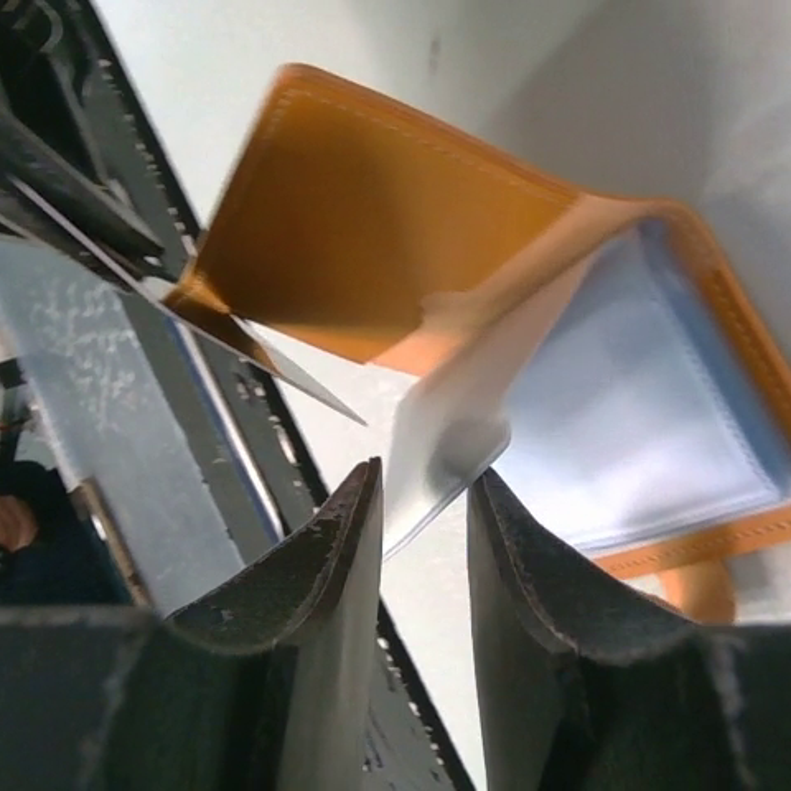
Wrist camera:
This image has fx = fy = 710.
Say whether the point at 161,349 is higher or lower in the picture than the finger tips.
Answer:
higher
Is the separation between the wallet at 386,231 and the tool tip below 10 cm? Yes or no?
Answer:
yes
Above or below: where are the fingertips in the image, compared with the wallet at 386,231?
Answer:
below
